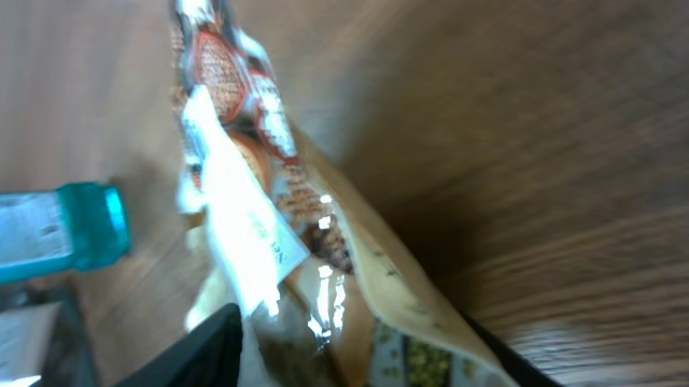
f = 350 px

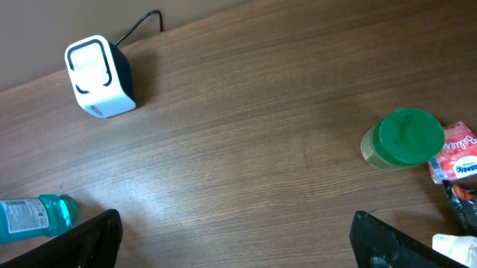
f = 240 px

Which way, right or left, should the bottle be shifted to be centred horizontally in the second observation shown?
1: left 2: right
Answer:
2
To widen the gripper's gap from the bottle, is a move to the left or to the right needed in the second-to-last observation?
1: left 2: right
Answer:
2
